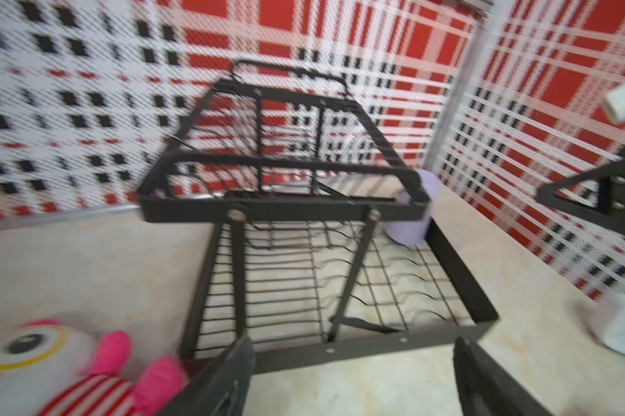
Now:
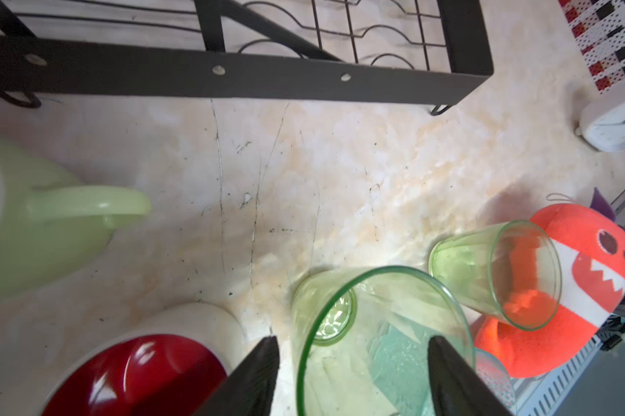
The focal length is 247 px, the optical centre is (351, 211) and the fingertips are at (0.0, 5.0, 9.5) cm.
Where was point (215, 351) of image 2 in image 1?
out of view
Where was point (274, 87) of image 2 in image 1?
[358, 352]
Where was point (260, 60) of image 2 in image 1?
[354, 341]
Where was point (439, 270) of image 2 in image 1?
out of view
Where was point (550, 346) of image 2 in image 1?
out of view
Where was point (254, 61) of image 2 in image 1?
[351, 342]
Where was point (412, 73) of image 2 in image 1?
[445, 330]
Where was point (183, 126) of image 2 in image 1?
[294, 389]
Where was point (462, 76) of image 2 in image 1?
[480, 324]
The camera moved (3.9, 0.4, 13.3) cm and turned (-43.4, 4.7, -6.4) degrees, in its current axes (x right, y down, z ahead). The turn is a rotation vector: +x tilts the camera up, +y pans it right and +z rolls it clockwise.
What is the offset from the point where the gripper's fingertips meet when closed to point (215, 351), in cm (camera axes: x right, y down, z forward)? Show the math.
Match in image 1: out of view, so can't triangulate
Estimated depth ≈ 13.1 cm
Right of the camera ≈ -7.2 cm
Down from the camera ≈ 7.0 cm
Offset = (right, down, depth) − fingertips = (-7.2, 7.0, 13.1) − (0.0, 5.0, 9.5) = (-7.2, 2.0, 3.6) cm
Would closing now pinch that exact spot? no
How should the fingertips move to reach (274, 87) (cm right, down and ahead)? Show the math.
Match in image 1: (358, 352)
Lens distortion: small, but non-square pixels can throw off triangulation
Estimated depth ≈ 20.1 cm
Right of the camera ≈ -6.3 cm
Down from the camera ≈ -9.5 cm
Offset = (right, down, depth) − fingertips = (-6.3, -9.5, 20.1) − (0.0, 5.0, 9.5) = (-6.3, -14.5, 10.6) cm
Would closing now pinch that exact spot? no
